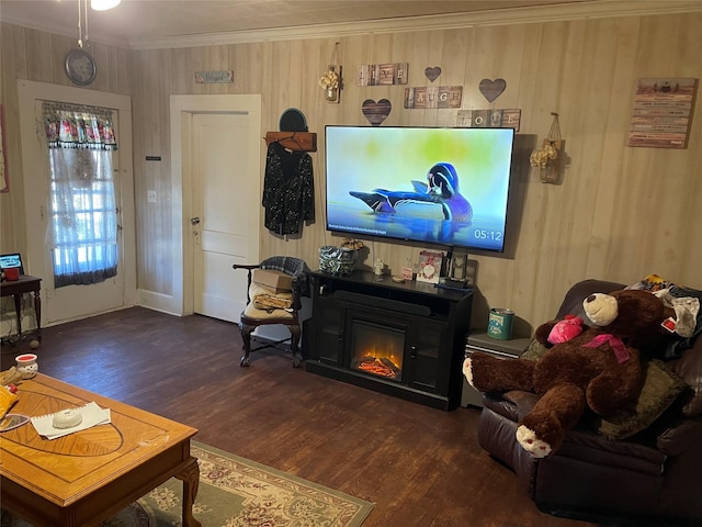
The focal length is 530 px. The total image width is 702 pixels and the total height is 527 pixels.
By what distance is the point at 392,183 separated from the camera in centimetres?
376

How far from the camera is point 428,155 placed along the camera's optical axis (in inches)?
141

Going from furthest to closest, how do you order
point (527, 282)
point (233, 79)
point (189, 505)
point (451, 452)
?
point (233, 79) > point (527, 282) > point (451, 452) > point (189, 505)

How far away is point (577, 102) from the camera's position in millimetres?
3248

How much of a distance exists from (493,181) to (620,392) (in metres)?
1.57

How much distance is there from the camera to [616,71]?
3125mm

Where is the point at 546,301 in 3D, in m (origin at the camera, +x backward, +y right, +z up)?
(-3.50, 1.30, -0.25)

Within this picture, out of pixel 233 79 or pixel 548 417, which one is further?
pixel 233 79

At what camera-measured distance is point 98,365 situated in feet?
12.8

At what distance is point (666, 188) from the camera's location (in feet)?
10.1

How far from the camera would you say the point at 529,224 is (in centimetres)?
348

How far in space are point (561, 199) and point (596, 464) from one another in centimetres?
166

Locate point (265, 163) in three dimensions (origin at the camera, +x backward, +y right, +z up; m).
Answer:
(-4.43, -0.72, 0.84)

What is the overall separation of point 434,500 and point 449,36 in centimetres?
288

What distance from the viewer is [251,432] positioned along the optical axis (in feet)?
10.1

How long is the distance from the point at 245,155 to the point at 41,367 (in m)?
2.32

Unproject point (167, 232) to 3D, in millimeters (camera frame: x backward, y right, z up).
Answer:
(-5141, -1792, 305)

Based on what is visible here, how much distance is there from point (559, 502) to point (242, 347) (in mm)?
2688

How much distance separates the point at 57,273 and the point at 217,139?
1.87 metres

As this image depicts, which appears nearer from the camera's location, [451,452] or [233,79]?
[451,452]

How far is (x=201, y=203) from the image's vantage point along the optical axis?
5059 millimetres

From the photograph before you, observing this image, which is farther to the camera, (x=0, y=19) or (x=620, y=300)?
(x=0, y=19)

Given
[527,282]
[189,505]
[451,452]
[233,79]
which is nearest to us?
[189,505]
